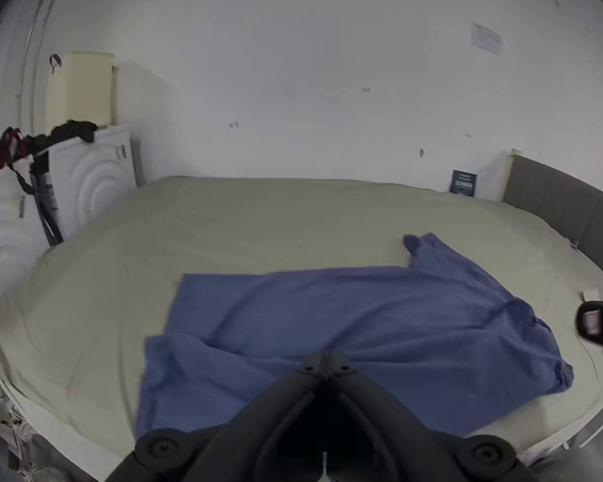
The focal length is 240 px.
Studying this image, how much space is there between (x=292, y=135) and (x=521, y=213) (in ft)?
4.05

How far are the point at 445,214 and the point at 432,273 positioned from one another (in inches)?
18.81

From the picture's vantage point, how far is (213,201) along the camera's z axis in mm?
783

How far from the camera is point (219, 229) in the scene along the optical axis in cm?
58.5

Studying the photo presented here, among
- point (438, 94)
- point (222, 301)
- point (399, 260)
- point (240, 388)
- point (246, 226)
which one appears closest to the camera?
point (240, 388)

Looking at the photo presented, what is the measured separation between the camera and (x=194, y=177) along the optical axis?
1129mm

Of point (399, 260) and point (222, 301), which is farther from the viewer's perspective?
point (399, 260)

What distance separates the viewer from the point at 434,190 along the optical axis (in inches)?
42.66

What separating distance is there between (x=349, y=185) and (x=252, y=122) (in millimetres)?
587

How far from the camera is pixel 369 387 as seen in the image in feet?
0.23

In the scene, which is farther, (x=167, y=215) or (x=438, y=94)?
(x=438, y=94)

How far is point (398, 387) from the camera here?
215mm

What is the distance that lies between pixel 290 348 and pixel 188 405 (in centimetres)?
14.6

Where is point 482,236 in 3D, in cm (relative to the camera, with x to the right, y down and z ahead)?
(57.0, -2.4, 60.0)

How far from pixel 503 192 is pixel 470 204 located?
1.548 ft

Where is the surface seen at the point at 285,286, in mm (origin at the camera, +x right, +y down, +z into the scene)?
(-28, 75, 386)

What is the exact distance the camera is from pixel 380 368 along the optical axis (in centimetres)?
23.7

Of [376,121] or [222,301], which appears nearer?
[222,301]

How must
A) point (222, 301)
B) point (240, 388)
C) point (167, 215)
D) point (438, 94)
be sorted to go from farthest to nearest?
point (438, 94) > point (167, 215) > point (222, 301) > point (240, 388)

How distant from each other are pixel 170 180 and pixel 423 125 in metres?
1.32

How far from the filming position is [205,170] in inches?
47.71

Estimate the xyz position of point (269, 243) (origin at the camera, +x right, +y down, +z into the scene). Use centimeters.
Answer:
(-7.2, 0.4, 53.0)

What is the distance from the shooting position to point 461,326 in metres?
0.29
